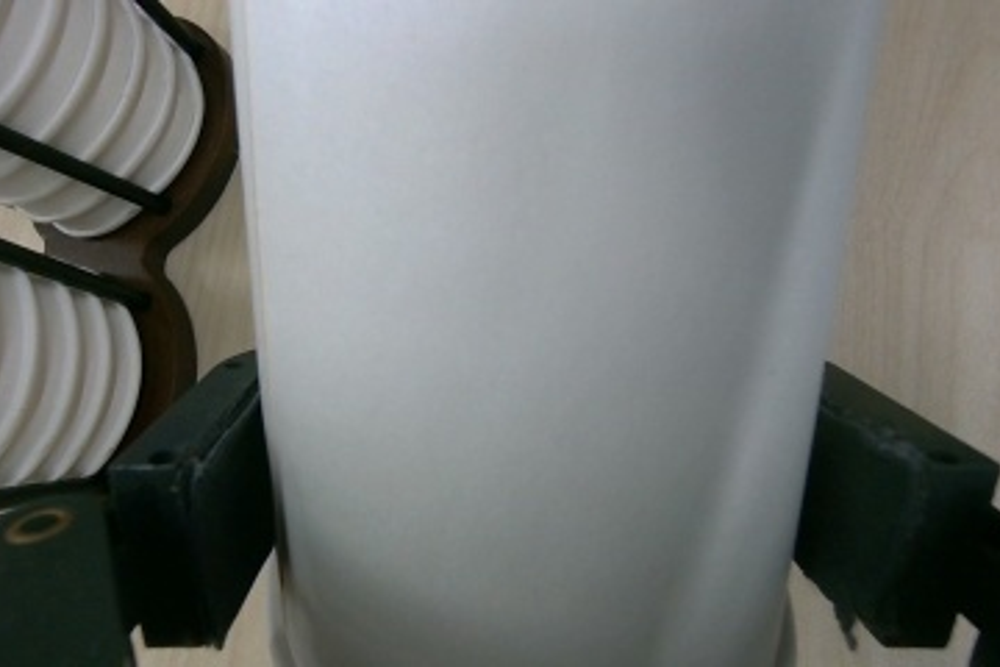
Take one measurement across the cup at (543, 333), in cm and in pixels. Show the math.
Real span: about 6.4 cm
Edge pixels: (256, 333), (826, 333)
Span in pixels = 826 - 256 = 570 px
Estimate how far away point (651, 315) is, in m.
0.059
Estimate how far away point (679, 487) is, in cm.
6.6
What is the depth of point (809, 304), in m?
0.064
